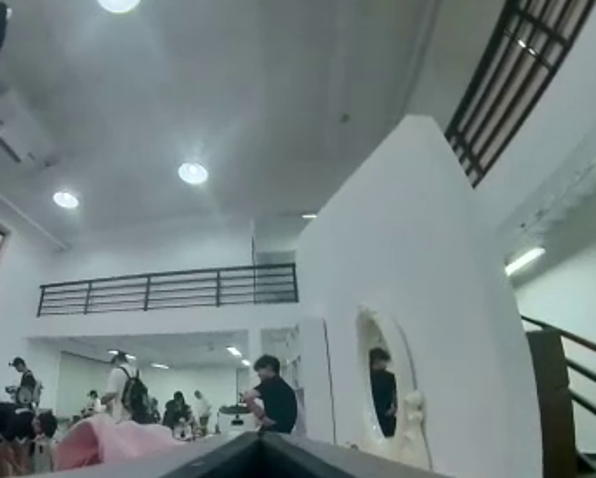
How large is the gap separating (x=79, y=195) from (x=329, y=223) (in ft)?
22.323

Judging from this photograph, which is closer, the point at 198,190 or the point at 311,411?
the point at 311,411

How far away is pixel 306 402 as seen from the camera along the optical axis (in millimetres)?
2125

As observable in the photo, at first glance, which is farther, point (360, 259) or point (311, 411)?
point (311, 411)

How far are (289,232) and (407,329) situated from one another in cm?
670.9

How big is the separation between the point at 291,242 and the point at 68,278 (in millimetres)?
6449

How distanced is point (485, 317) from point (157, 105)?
19.582 ft

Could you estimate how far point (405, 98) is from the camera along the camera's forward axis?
540.5 cm

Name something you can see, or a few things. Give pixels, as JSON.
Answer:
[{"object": "garment", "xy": [103, 444]}]

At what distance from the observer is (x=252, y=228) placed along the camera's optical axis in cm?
667.1

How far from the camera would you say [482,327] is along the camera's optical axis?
621 mm

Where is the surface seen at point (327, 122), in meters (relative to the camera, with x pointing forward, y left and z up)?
(5.834, -0.676, 2.575)

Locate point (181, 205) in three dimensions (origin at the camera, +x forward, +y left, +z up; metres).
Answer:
(6.641, 3.044, 0.962)

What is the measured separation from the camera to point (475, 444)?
0.522 meters

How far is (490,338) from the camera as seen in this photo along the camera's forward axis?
58.7 centimetres

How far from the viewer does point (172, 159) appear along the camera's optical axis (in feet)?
18.629

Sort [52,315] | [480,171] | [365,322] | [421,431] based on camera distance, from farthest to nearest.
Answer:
[52,315] → [480,171] → [365,322] → [421,431]

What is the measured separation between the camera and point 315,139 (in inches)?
242.15
